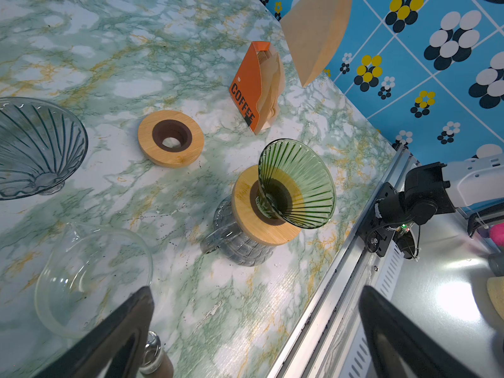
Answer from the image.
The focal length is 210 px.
I'd like the distance from the camera to the orange-backed holder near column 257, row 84. A rough figure will do. 401 mm.
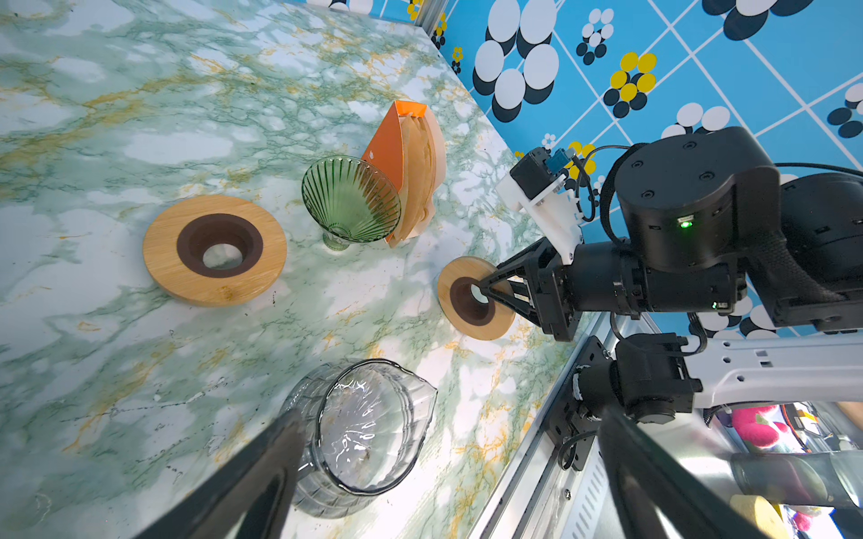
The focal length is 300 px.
I'd like the distance from the camera to the orange-backed holder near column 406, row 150. A rough figure will do. 333 mm.
